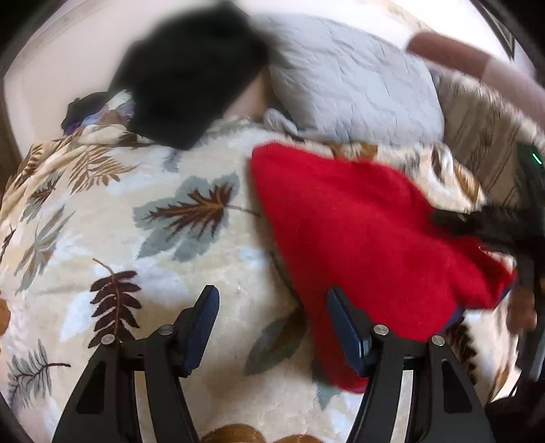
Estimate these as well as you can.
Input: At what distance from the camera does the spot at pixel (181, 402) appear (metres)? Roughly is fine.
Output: roughly 0.04m
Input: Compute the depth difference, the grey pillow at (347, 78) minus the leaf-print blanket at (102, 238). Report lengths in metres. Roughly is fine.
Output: roughly 0.13m
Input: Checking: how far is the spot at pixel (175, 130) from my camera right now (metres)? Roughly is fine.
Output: roughly 0.33m
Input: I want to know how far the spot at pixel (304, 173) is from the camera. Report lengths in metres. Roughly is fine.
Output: roughly 0.24m
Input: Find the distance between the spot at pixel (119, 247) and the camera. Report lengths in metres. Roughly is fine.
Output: roughly 0.19m
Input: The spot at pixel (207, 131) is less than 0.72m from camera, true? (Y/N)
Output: Y
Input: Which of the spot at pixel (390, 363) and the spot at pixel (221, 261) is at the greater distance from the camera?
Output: the spot at pixel (221, 261)
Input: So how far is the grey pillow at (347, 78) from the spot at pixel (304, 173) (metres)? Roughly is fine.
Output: roughly 0.29m
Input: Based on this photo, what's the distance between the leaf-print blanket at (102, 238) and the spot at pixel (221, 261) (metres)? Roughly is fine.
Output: roughly 0.16m
